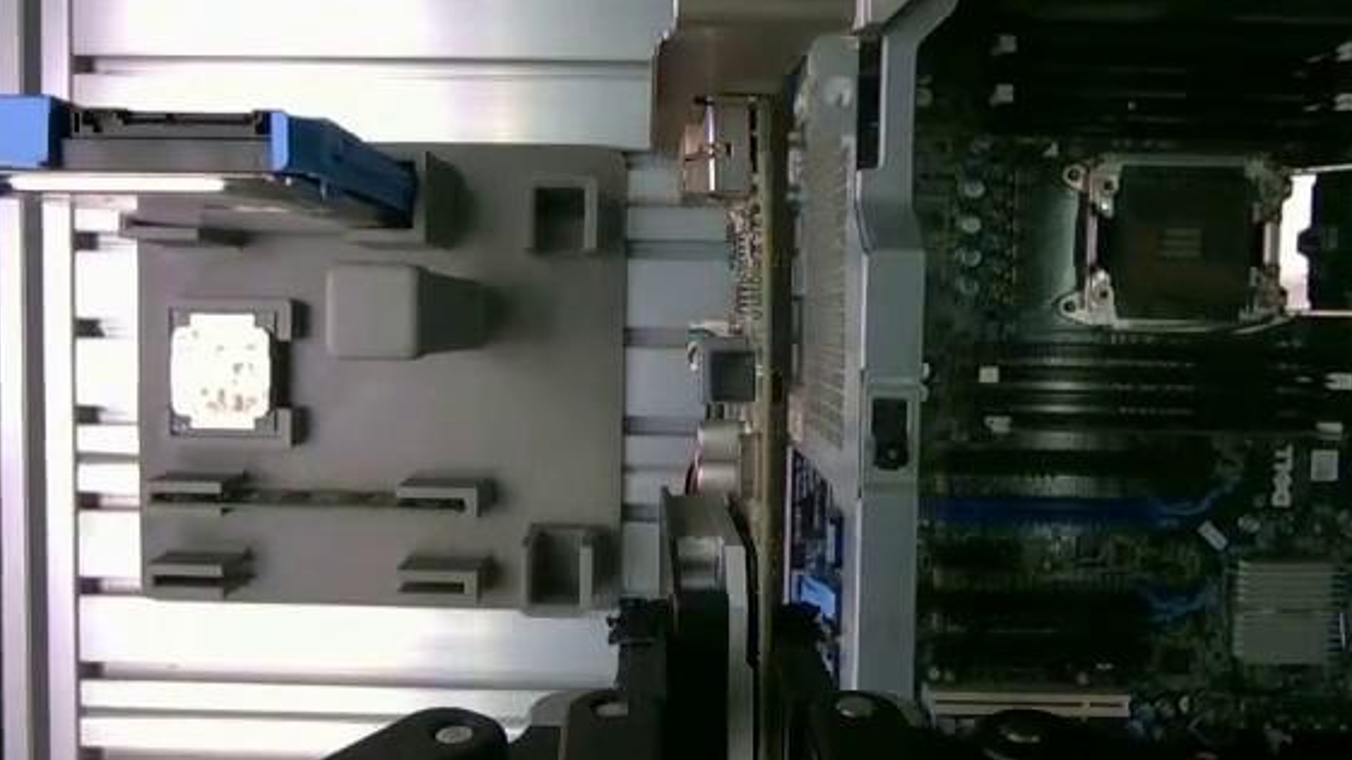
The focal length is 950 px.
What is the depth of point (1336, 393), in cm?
40.4
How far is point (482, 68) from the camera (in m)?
0.426
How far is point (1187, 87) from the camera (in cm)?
40.1
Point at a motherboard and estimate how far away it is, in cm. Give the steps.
Location: (1177, 482)
Endpoints: (1176, 27), (1176, 737)
Size in pixels = 737 - 27 = 710 px
Real size ~ 30.9 cm
Depth = focal length * real size / size in pixels = 950 * 30.9 / 710 = 41.3 cm
